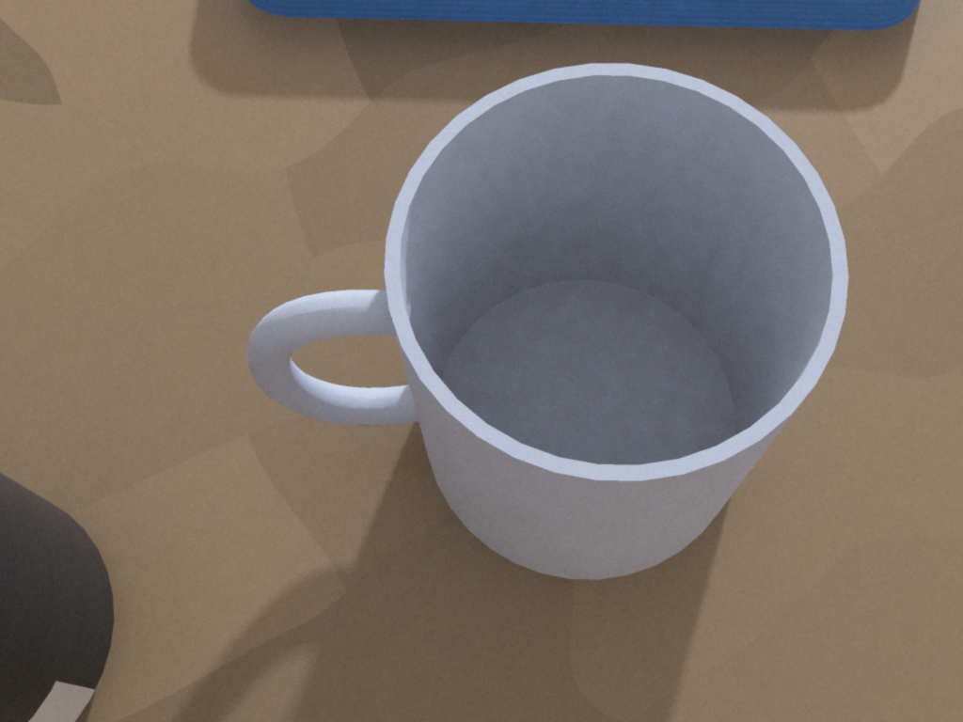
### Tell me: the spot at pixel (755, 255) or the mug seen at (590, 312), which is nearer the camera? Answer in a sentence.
Of the two, the spot at pixel (755, 255) and the mug seen at (590, 312), the one nearest the camera is the spot at pixel (755, 255).

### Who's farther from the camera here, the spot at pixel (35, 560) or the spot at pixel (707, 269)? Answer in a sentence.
Comparing the spot at pixel (707, 269) and the spot at pixel (35, 560), the more distant object is the spot at pixel (707, 269).

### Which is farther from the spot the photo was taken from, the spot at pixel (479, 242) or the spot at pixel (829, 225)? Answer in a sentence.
Between the spot at pixel (479, 242) and the spot at pixel (829, 225), the more distant from the lens is the spot at pixel (479, 242).

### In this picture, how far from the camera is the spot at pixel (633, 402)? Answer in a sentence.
The spot at pixel (633, 402) is at a depth of 31.5 cm.

